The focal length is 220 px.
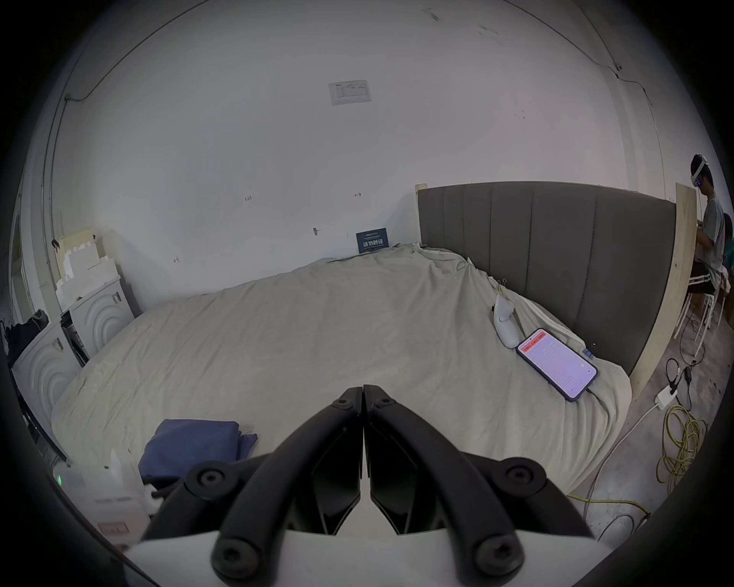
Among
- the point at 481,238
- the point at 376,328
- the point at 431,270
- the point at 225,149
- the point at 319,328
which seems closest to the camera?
the point at 376,328

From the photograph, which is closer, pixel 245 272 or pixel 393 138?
pixel 393 138

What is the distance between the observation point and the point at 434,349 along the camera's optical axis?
0.405 metres

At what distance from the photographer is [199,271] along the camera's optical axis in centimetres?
111.7

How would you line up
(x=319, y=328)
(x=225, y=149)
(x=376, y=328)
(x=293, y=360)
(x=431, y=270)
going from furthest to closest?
(x=225, y=149) → (x=431, y=270) → (x=319, y=328) → (x=376, y=328) → (x=293, y=360)

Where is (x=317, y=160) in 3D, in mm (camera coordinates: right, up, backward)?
(-268, 721, -1015)

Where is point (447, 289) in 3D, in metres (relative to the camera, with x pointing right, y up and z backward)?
(0.223, 0.012, -0.582)

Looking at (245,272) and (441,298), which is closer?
(441,298)

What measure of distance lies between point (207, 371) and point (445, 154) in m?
1.511

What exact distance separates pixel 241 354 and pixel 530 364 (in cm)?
64.7

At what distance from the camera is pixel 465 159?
1.109 meters

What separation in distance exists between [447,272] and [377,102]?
1061 millimetres

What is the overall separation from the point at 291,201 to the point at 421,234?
0.729 m

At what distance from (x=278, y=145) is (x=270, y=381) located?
1.165 metres

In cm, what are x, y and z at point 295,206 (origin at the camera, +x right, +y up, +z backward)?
(-39.6, 48.4, -109.2)

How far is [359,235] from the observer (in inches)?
47.72

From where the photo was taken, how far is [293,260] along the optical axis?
1.206m

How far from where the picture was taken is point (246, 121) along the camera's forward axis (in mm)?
837

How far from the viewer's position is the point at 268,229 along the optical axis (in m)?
1.115

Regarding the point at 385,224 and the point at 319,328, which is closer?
the point at 319,328

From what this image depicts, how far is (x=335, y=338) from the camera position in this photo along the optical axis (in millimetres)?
494

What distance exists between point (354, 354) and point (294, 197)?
985mm

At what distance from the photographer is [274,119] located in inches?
34.22
